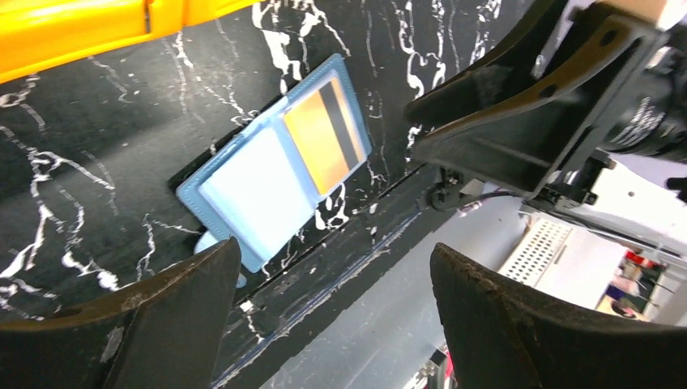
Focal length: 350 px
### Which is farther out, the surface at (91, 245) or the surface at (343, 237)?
The surface at (343, 237).

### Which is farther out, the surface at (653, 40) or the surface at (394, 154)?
The surface at (394, 154).

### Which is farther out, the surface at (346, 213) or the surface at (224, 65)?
The surface at (346, 213).

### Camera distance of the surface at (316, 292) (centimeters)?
Around 37.7 cm.

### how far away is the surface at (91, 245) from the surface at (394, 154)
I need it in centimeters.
Around 27.7 cm.

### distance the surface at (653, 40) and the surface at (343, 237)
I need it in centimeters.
Around 27.9 cm.

